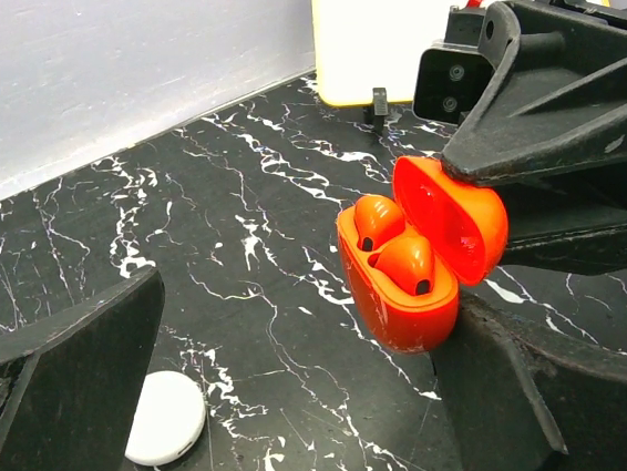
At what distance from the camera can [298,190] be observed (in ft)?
1.267

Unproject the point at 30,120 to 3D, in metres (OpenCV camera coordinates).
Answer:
(-0.283, -0.115, 0.417)

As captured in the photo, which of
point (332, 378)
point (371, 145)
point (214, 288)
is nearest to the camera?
point (332, 378)

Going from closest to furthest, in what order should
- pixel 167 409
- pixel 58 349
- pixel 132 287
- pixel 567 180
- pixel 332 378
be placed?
pixel 58 349 < pixel 132 287 < pixel 567 180 < pixel 167 409 < pixel 332 378

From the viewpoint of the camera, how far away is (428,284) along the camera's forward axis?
10.7cm

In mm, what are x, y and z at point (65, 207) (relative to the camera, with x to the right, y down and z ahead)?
(-229, -26, 390)

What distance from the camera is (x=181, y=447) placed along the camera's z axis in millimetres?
220

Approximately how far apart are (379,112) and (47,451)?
38.6 centimetres

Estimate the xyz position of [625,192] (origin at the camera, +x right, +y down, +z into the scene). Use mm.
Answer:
(106, -15, 150)

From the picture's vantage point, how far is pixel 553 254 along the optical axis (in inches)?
5.54

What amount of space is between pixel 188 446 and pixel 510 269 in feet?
0.771

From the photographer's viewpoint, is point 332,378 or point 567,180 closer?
point 567,180

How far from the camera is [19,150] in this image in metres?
0.423

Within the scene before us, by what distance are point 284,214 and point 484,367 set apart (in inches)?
10.88

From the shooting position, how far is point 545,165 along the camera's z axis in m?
0.116

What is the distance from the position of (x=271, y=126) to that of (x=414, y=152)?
0.507ft

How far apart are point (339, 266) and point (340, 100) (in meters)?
0.193

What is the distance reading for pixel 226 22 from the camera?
498 millimetres

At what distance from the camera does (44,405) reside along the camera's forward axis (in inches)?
3.18

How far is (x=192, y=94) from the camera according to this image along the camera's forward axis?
1.670 ft

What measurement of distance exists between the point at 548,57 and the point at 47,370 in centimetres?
18.5

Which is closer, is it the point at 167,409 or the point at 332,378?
the point at 167,409

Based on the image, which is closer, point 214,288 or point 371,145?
point 214,288
